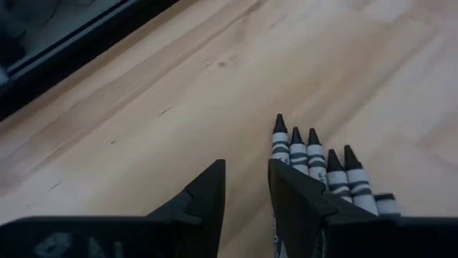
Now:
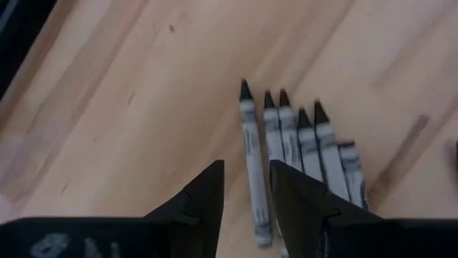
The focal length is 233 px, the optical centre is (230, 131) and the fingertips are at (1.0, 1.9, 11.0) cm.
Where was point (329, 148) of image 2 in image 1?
[363, 197]
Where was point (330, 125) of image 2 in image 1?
[363, 172]
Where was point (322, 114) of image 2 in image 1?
[353, 158]
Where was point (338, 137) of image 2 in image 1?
[375, 190]
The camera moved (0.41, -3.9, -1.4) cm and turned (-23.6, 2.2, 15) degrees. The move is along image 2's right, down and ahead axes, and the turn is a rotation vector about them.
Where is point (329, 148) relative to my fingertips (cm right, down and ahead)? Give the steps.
Match in image 1: (363, 197)
Lens distortion: small
With the camera's turn undone = (363, 197) rotated by (23.6, -2.2, -15) degrees = (351, 65)
Parallax in y = 65 - 148 = -83 px
Pixels from centre = 65 - 131 = -66 px
Depth = (focal length · move down - pixels from centre · move ahead) / parallax = (233 · (-3.9) - (-66) · (-1.4)) / (-83) = (-908.7 - 92.4) / (-83) = -1001.1 / (-83) = 12.1 cm
Right of the camera = (x - centre x) · depth / focal length = (329 - 230) · 12.1 / 233 = 5.1 cm
Down from the camera = (y - centre y) · depth / focal length = (148 - 131) · 12.1 / 233 = 0.9 cm
From the fingertips = (right, down, depth) - fingertips = (5.1, 0.9, 12.1) - (1.0, 1.9, 11.0) = (4.1, -1.0, 1.1) cm
Would the fingertips close on that exact spot? maybe
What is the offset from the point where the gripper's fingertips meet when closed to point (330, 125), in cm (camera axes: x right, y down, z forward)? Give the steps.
Match in image 1: (363, 172)
Lens distortion: small
With the camera's turn undone = (363, 172) rotated by (23.6, -2.2, -15) degrees = (350, 40)
Parallax in y = 40 - 125 = -85 px
Pixels from centre = 40 - 131 = -91 px
Depth = (focal length · move down - pixels from centre · move ahead) / parallax = (233 · (-3.9) - (-91) · (-1.4)) / (-85) = (-908.7 - 127.4) / (-85) = -1036.1 / (-85) = 12.2 cm
Right of the camera = (x - centre x) · depth / focal length = (330 - 230) · 12.2 / 233 = 5.2 cm
Down from the camera = (y - centre y) · depth / focal length = (125 - 131) · 12.2 / 233 = -0.3 cm
From the fingertips = (right, down, depth) - fingertips = (5.2, -0.3, 12.2) - (1.0, 1.9, 11.0) = (4.2, -2.2, 1.2) cm
Would the fingertips close on that exact spot? no
